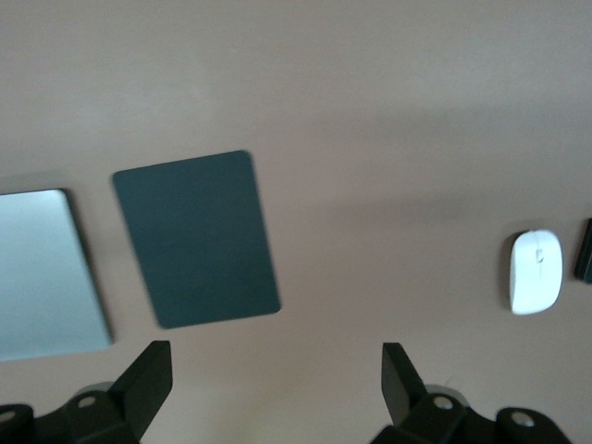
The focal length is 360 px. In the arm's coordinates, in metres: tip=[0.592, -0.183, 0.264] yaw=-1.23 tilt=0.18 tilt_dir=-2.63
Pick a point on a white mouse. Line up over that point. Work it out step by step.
White mouse: pixel (537, 261)
Where the gripper would land: (282, 218)
Error right in the image ~ 0.306 m
Error up in the image ~ -0.055 m
Image right, in the arm's axes = (cos(yaw), sin(yaw)) = (cos(-1.23), sin(-1.23)) = (0.334, -0.942)
Image up, in the arm's axes = (-sin(yaw), cos(yaw)) = (0.942, 0.334)
Move = error right * image right + error up * image up = 0.306 * (0.334, -0.942) + (-0.055) * (0.942, 0.334) = (0.050, -0.307) m
Target = tip + move = (0.592, -0.183) + (0.050, -0.307) = (0.642, -0.490) m
Distance to move = sqrt(0.050**2 + (-0.307)**2) = 0.311 m
Lined up before moving (within 0.02 m)? 0.311 >= 0.02, so no
